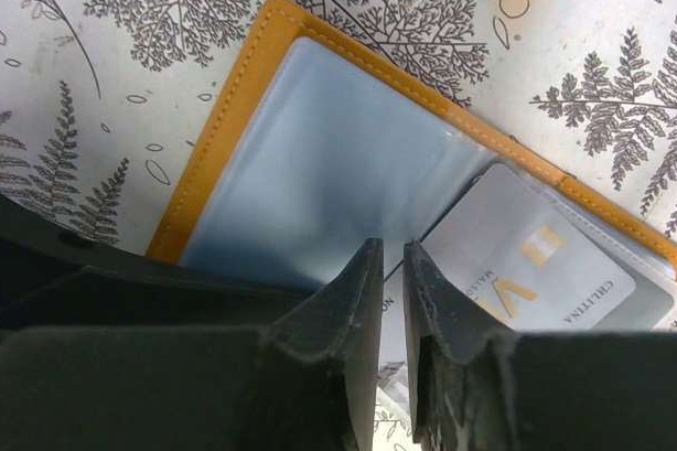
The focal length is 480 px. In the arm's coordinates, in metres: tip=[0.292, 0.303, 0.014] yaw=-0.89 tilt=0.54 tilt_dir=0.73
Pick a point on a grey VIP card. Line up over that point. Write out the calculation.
Grey VIP card: pixel (512, 253)
Spot straight below the gripper: (392, 246)
Error right in the picture ≈ 0.037 m
Error up in the picture ≈ 0.001 m
Picture right, in the arm's axes = (cos(yaw), sin(yaw)) = (cos(-0.89), sin(-0.89)) = (0.629, -0.777)
Picture up, in the arm's axes = (-sin(yaw), cos(yaw)) = (0.777, 0.629)
Move = error right × picture right + error up × picture up = 0.037 × (0.629, -0.777) + 0.001 × (0.777, 0.629) = (0.024, -0.028) m
Goal = tip + move = (0.292, 0.303) + (0.024, -0.028) = (0.316, 0.275) m
Length of the move = √(0.024² + (-0.028)²) = 0.037 m
Already lined up (within 0.02 m)? 0.037 ≥ 0.02, so no
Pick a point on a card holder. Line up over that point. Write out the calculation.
Card holder: pixel (336, 159)
Spot straight below the gripper: (392, 246)
Error right in the picture ≈ -0.015 m
Error up in the picture ≈ 0.029 m
Picture right, in the arm's axes = (cos(yaw), sin(yaw)) = (cos(-0.89), sin(-0.89)) = (0.629, -0.777)
Picture up, in the arm's axes = (-sin(yaw), cos(yaw)) = (0.777, 0.629)
Move = error right × picture right + error up × picture up = -0.015 × (0.629, -0.777) + 0.029 × (0.777, 0.629) = (0.013, 0.030) m
Goal = tip + move = (0.292, 0.303) + (0.013, 0.030) = (0.305, 0.333) m
Length of the move = √(0.013² + 0.030²) = 0.033 m
Already lined up (within 0.02 m)? 0.033 ≥ 0.02, so no
